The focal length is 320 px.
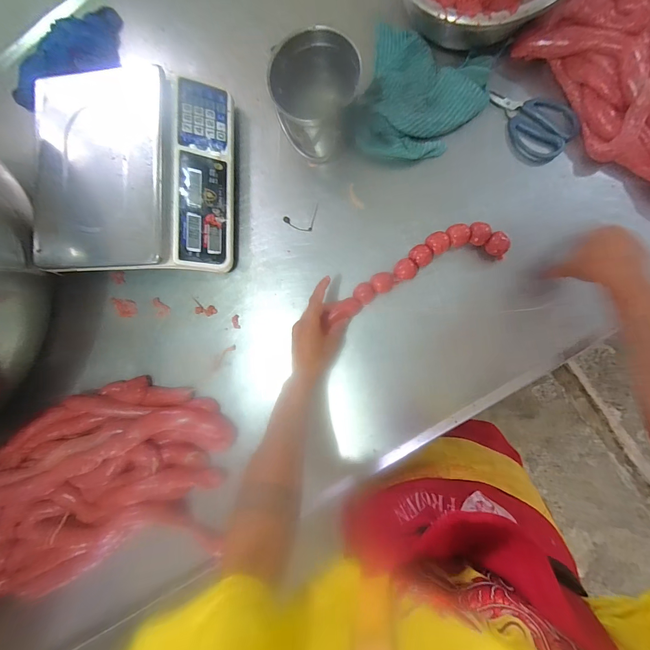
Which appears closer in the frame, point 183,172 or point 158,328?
point 183,172

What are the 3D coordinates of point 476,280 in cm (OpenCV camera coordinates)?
(25.7, -7.5, 53.7)

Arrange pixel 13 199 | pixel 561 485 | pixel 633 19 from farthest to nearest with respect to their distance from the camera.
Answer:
pixel 561 485 > pixel 13 199 > pixel 633 19

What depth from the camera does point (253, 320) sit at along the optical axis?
22.67 inches

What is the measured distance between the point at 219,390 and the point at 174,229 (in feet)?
0.939

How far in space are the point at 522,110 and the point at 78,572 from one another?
3.767ft

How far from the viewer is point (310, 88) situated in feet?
1.586

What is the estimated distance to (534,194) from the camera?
0.530 metres

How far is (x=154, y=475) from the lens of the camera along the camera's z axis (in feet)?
1.828

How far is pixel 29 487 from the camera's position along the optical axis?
55.9 cm

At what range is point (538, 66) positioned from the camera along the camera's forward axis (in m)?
0.528

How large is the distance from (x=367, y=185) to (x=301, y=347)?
0.313 metres

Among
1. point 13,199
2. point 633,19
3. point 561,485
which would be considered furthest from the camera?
point 561,485

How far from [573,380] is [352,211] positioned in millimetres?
1254

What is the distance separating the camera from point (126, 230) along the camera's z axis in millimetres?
520

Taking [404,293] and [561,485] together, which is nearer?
[404,293]

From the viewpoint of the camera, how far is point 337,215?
56.8cm

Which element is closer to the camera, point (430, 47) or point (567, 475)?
point (430, 47)

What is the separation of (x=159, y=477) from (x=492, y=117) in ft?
2.765

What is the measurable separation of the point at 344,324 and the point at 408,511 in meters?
0.283

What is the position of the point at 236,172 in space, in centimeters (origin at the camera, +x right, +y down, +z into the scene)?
(-16.6, -28.4, 58.9)

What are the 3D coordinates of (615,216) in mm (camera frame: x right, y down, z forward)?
(463, -174, 504)

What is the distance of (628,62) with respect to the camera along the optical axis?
0.458 meters
